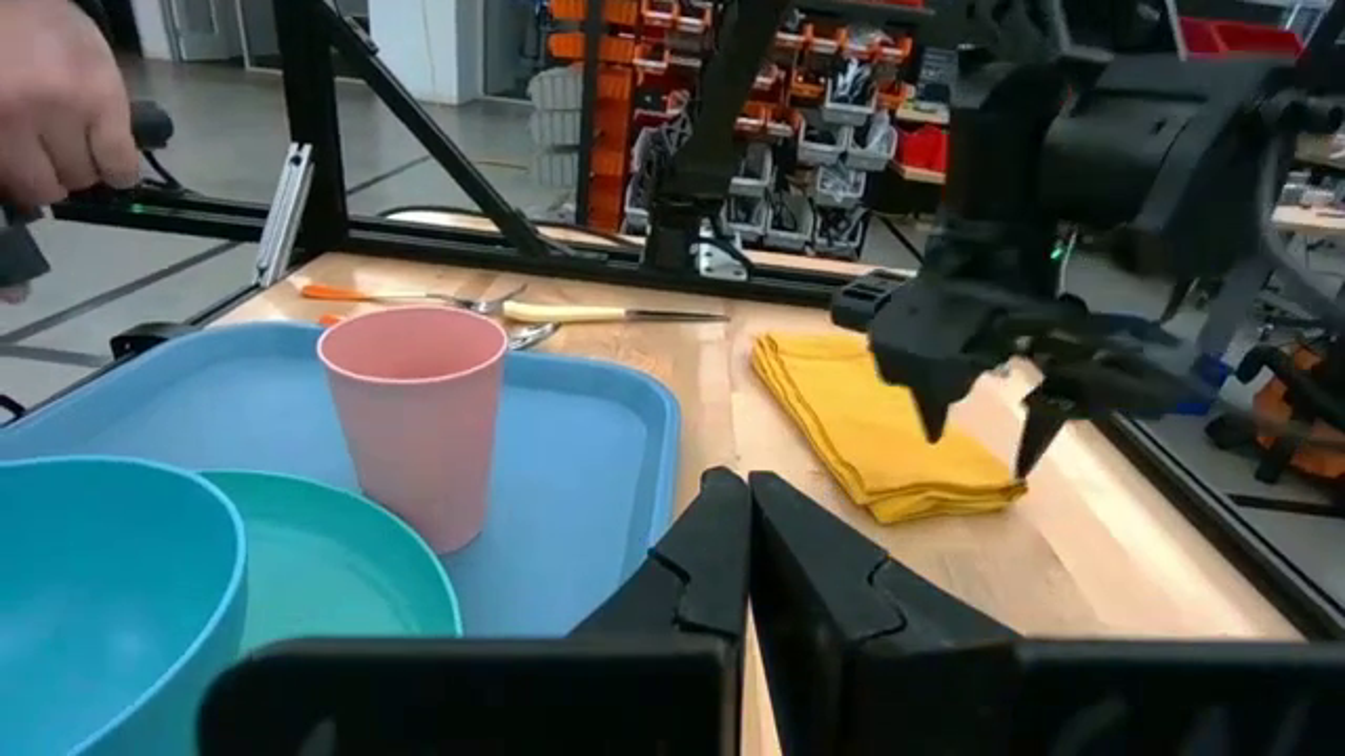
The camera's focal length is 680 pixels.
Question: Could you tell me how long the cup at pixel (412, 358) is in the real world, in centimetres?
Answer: 10.5 centimetres

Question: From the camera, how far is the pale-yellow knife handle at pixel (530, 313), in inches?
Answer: 24.4 inches

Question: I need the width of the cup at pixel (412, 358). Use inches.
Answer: 2.7 inches

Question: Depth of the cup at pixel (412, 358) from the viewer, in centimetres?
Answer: 35.9 centimetres

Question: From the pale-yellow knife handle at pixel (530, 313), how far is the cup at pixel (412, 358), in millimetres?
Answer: 267 millimetres

